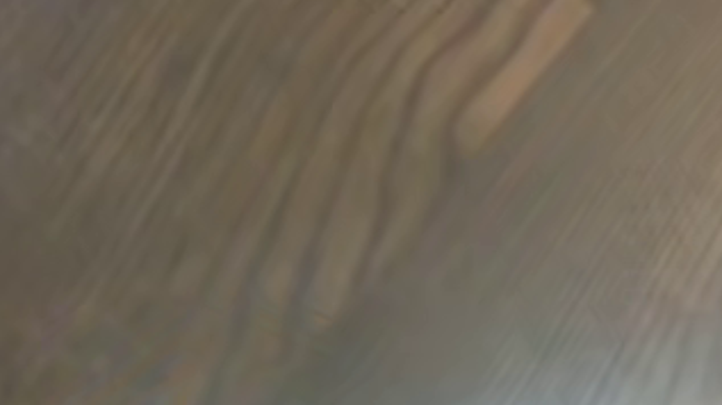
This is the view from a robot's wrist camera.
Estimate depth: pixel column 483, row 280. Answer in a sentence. From where the picture was taken, pixel column 483, row 280 is about 349 millimetres away.
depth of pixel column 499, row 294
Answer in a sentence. Pixel column 499, row 294 is at a depth of 349 millimetres.
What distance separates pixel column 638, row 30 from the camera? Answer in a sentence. By my estimate, pixel column 638, row 30 is 364 millimetres from the camera.
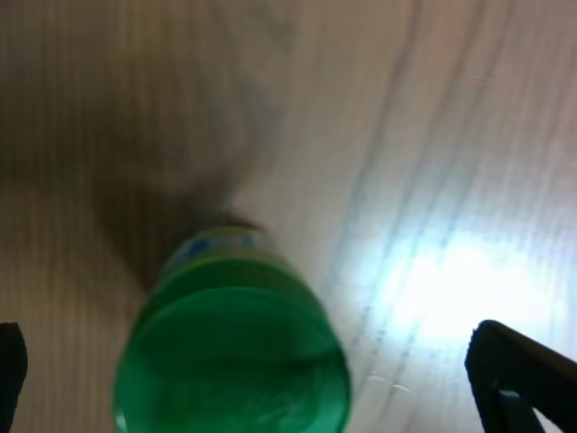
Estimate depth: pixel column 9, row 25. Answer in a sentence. From where the picture was taken, pixel column 9, row 25 is about 152 millimetres away.
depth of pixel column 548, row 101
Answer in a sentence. Pixel column 548, row 101 is at a depth of 194 millimetres.
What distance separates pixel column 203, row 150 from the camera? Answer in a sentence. By my estimate, pixel column 203, row 150 is 173 millimetres from the camera.
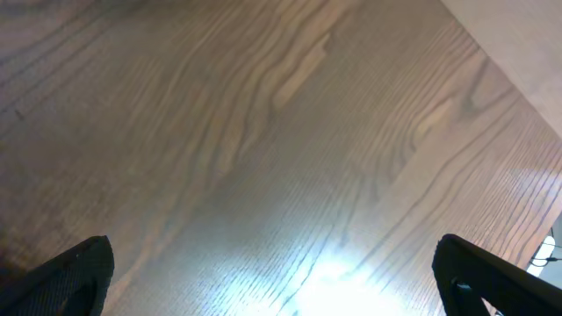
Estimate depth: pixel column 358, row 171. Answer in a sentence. From where the picture was taken, pixel column 358, row 171 is about 378 millimetres away.
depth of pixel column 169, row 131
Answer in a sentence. Pixel column 169, row 131 is at a depth of 327 millimetres.
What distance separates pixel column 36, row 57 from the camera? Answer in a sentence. By my estimate, pixel column 36, row 57 is 298 millimetres from the camera.
